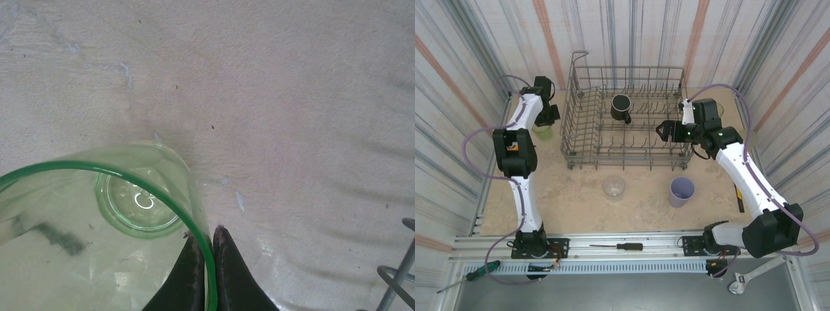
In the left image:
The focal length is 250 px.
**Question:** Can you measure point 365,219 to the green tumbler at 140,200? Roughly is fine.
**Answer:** That's roughly 15 cm.

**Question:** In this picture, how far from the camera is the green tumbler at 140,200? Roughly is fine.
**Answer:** Approximately 15 cm.

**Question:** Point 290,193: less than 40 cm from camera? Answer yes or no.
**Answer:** Yes.

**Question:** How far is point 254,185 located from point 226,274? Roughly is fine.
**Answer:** roughly 11 cm

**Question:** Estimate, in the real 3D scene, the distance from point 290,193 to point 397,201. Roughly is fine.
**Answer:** They're about 7 cm apart.

